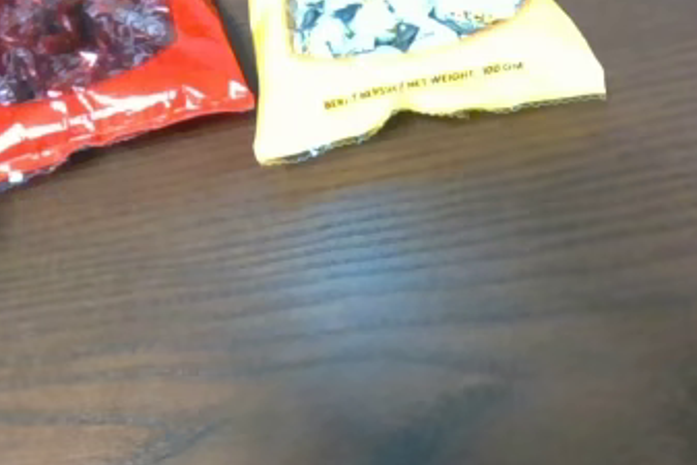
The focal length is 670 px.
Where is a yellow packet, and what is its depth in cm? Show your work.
Pixel: (404, 23)
Opposite edges: (256, 50), (576, 28)
Span in pixels = √((576 - 256)² + (50 - 28)²) = 321 px
Physical span ≈ 10.5 cm
Depth = focal length · physical span / span in pixels = 670 · 10.5 / 321 = 21.9 cm
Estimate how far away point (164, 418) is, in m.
0.20
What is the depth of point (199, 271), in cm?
22.2
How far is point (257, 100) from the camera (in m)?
0.25
